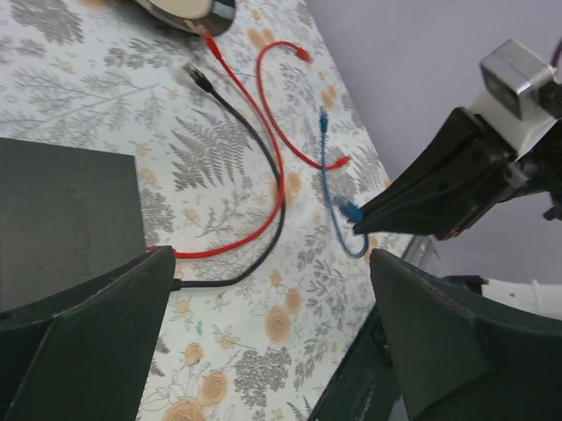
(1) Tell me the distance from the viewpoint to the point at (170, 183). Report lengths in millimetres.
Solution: Depth: 353 millimeters.
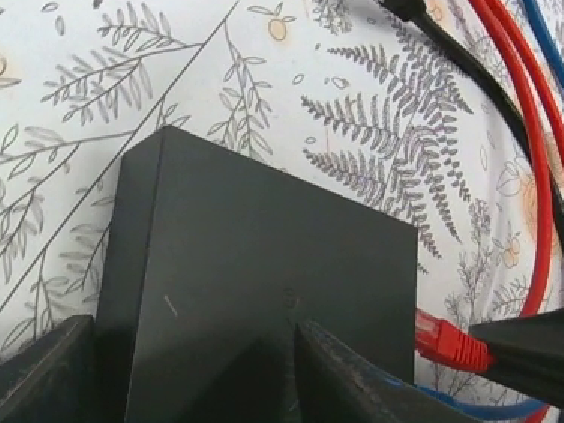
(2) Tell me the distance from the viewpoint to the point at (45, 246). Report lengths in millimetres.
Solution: Depth: 144 millimeters.
